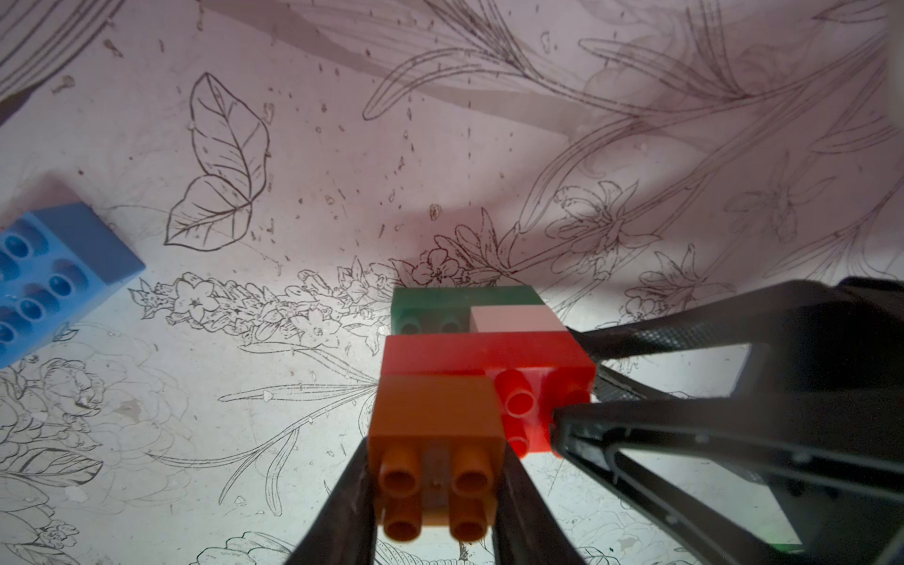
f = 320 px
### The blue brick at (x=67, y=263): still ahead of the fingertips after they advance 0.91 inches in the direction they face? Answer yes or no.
yes

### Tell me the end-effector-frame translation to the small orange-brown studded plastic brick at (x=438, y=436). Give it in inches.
left 0.0 inches, up 1.0 inches, back 0.5 inches

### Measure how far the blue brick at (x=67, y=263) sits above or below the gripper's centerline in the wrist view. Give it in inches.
up 1.6 inches

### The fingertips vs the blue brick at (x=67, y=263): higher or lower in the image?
lower

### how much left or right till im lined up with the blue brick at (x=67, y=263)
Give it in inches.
left 5.2 inches

